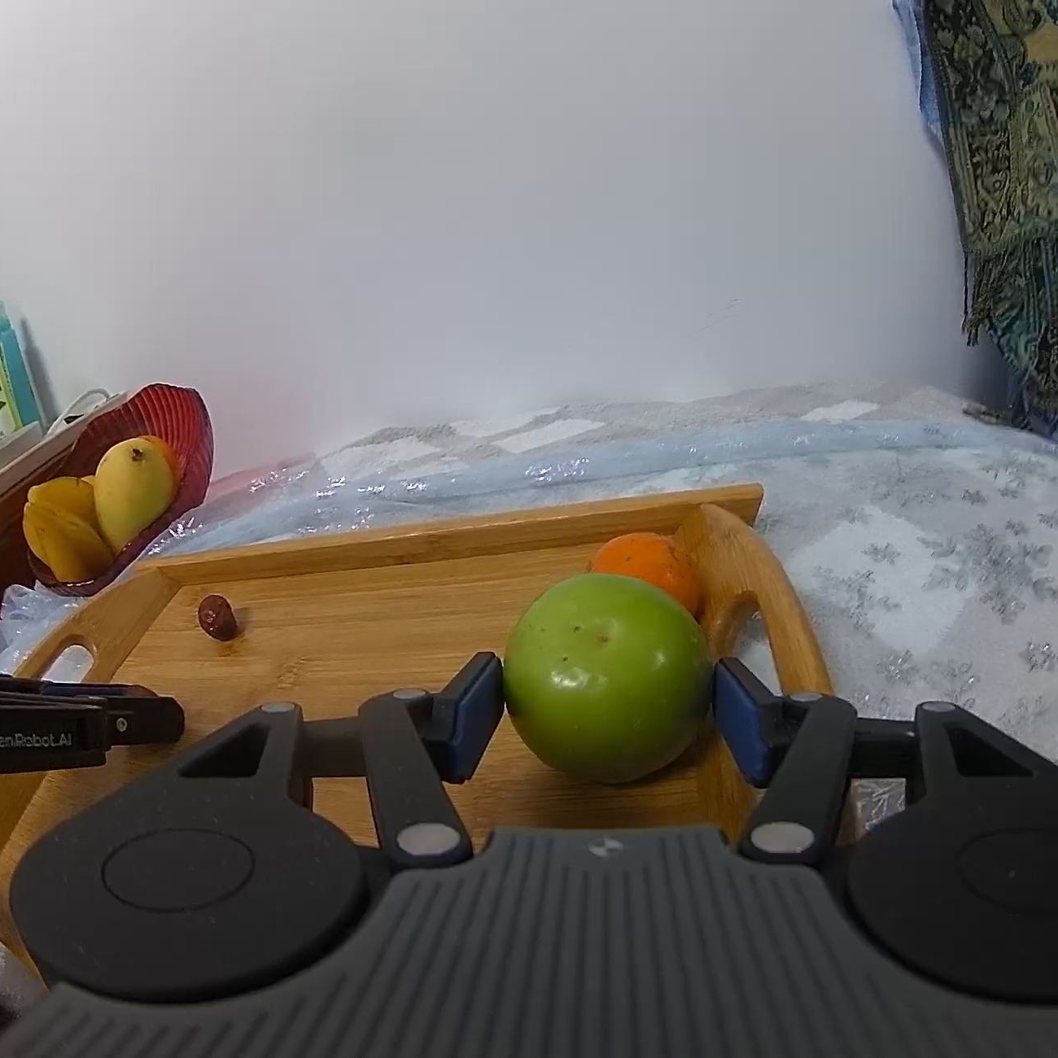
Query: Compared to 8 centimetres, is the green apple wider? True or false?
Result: false
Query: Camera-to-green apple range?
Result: 12.3 centimetres
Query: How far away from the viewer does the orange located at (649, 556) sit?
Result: 20.8 centimetres
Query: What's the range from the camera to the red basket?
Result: 44.1 centimetres
